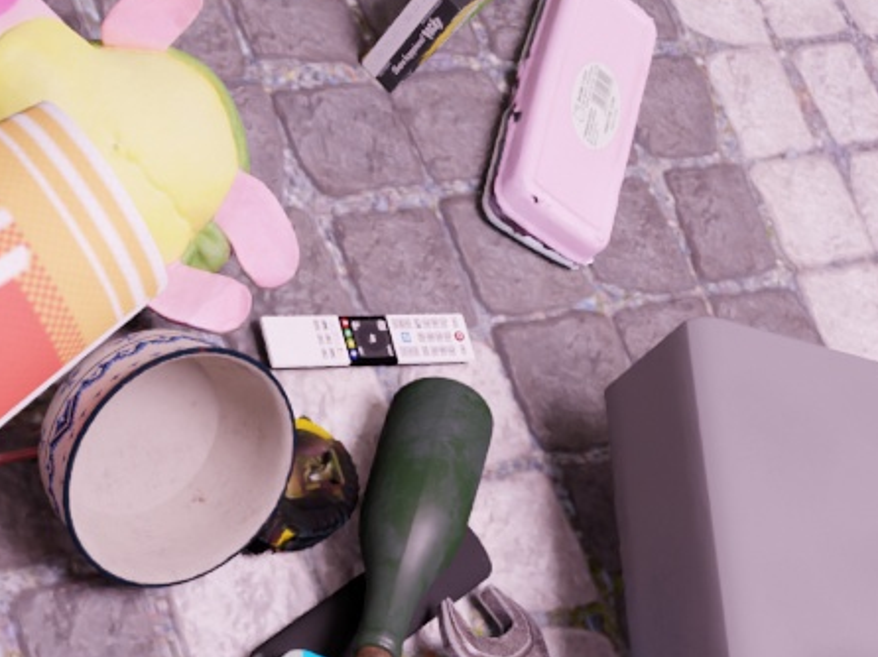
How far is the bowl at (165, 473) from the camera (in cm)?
81.1
